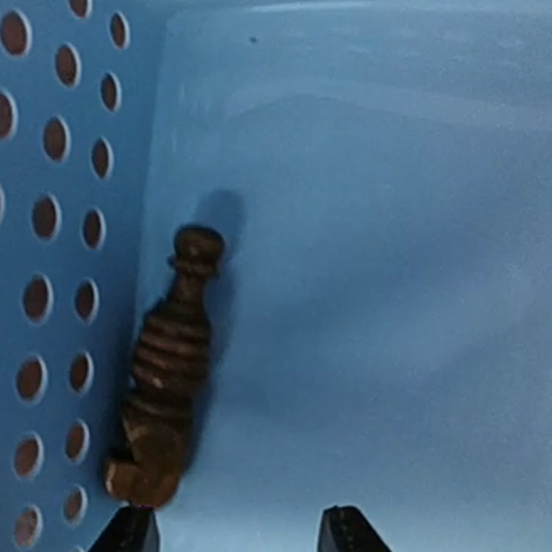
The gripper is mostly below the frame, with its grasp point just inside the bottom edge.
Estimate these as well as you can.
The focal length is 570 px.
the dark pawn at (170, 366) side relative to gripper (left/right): Left.
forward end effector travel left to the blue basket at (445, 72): 6 centimetres.
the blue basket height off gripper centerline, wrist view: Up: 7 centimetres.
